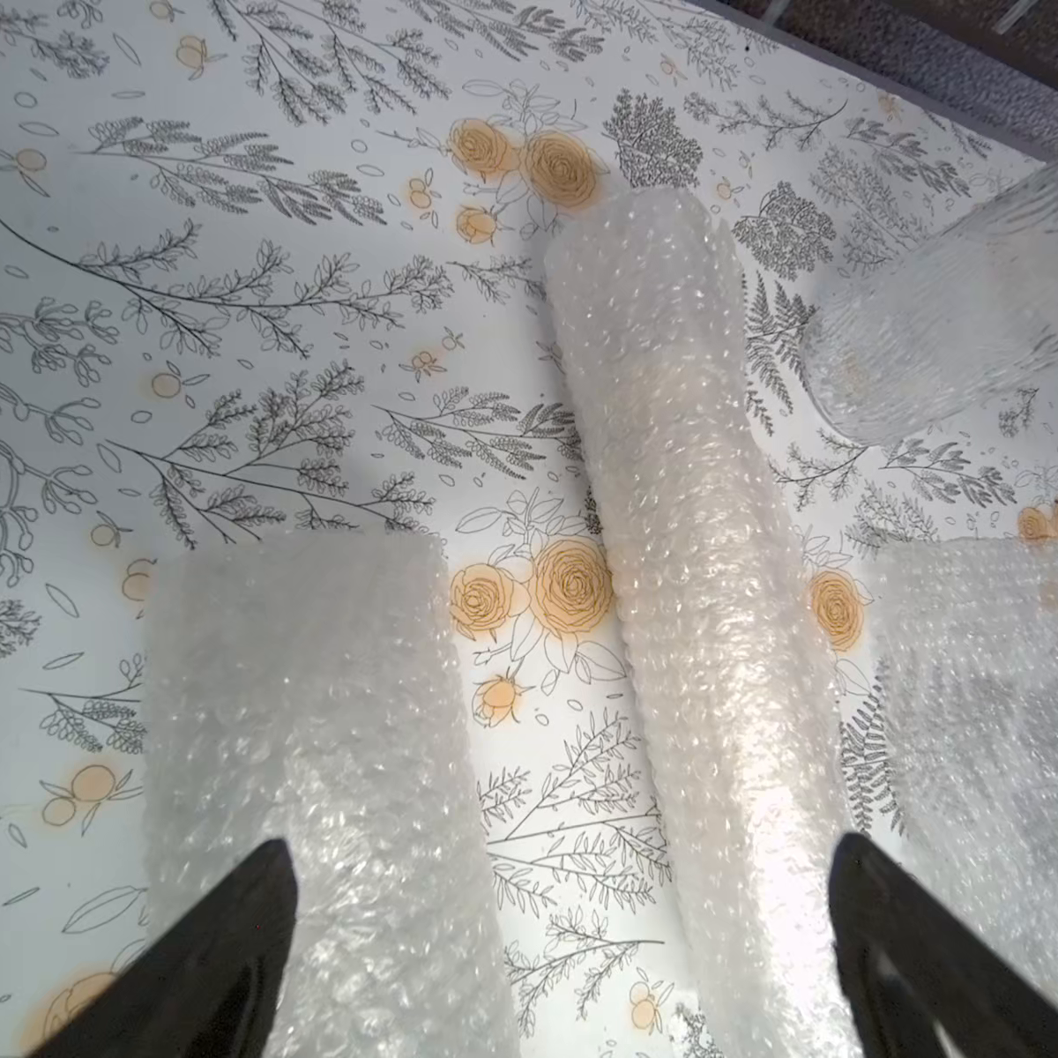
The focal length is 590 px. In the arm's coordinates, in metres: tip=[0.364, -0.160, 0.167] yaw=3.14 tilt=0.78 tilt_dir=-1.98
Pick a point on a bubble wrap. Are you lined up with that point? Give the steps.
Bubble wrap: at (644, 270)
Going straight down, the gripper lands at: (446, 777)
Gap right in the image ≈ 0.067 m
Gap up in the image ≈ 0.166 m
Image right, in the arm's axes = (cos(yaw), sin(yaw)) = (cos(3.14), sin(3.14)) = (-1.000, 0.002)
Image up, in the arm's axes = (-sin(yaw), cos(yaw)) = (-0.002, -1.000)
Move = gap right × image right + gap up × image up = 0.067 × (-1.000, 0.002) + 0.166 × (-0.002, -1.000) = (-0.067, -0.166) m
New position = tip + move = (0.364, -0.160) + (-0.067, -0.166) = (0.297, -0.326) m
Length of the move = √((-0.067)² + (-0.166)²) = 0.179 m
Lined up (within 0.02 m)? 0.179 ≥ 0.02, so no
